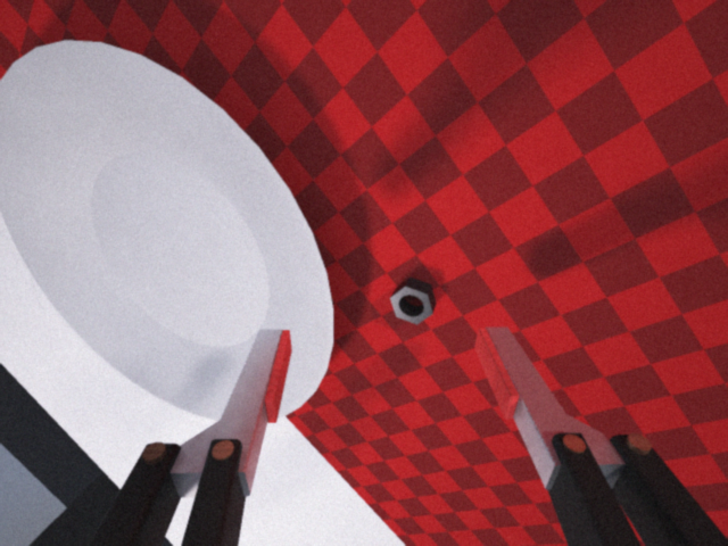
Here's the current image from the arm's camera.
- Relative to the camera, is the plate near <157, 225> nearer than the nut near <410, 308>? Reply YES or NO.
- NO.
- How far away does point <340, 63> sit from the point where this was shot in centimetres? Roughly is fine. Tell me briefly.
- About 13 centimeters from the camera.
- Order point <498, 209> and point <167, 397> by distance to the camera: which is closest? Answer in a sentence.
- Point <498, 209> is nearer the lens.
- How far is point <0, 25> from me, looking through this camera in centimetres? Roughly is fine. Answer in a sentence.
- I'd say 17 centimeters.
- Given point <367, 411> and point <637, 123>, return the one farther from the camera. Tell me briefly.
- Point <367, 411>, I'd say.
- Please tell me the depth of point <215, 412> as seen from the camera. [centimetres] Roughly is fine. Answer in a sentence.
- It's roughly 22 centimeters from the lens.
